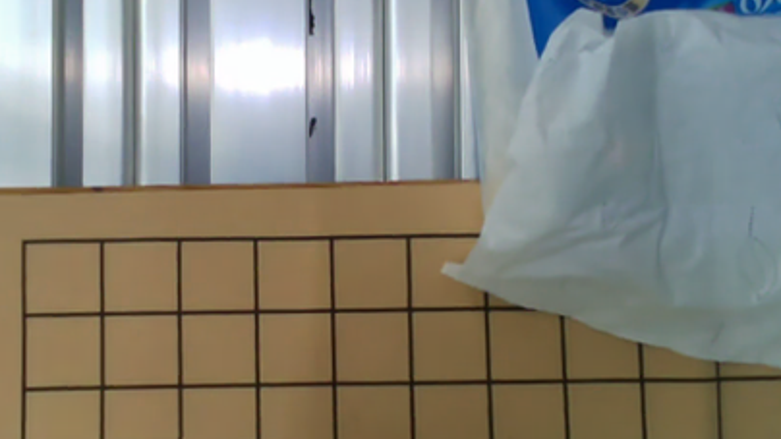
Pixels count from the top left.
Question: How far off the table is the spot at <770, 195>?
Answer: approx. 1.7 in

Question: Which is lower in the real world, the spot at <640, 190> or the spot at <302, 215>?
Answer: the spot at <302, 215>

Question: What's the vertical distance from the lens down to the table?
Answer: approx. 10.7 in

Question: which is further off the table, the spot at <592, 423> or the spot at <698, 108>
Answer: the spot at <698, 108>

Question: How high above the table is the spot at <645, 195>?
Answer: approx. 1.7 in

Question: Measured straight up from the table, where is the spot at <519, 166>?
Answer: approx. 1.9 in

